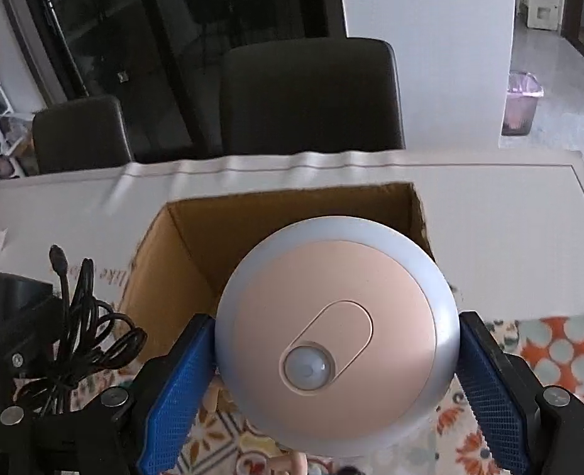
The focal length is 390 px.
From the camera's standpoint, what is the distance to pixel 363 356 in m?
0.092

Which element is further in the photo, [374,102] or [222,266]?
[374,102]

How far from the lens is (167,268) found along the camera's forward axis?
1.148ft

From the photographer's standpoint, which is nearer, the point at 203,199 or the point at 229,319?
the point at 229,319

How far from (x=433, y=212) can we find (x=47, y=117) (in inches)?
35.35

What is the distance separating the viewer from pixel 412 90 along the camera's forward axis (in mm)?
1328

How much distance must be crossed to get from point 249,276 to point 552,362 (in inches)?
14.19

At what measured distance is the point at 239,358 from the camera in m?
0.099

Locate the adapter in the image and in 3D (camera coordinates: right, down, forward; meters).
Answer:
(9, 289), at (-0.117, 0.022, 0.127)

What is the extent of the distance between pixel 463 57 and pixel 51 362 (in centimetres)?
144.2

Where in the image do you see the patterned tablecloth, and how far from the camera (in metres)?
[567,343], 0.318 metres

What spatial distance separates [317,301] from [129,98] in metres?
2.011

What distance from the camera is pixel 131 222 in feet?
1.963

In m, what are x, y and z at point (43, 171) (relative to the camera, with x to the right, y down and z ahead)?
(-0.664, -0.162, 0.862)

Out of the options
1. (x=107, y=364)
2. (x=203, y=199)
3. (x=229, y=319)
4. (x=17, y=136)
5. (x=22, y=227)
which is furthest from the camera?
(x=17, y=136)

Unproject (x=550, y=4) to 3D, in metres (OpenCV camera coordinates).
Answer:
(2.185, -2.009, 2.335)

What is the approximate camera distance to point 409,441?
306 mm

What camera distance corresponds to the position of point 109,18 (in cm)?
143.7

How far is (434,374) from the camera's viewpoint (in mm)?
92
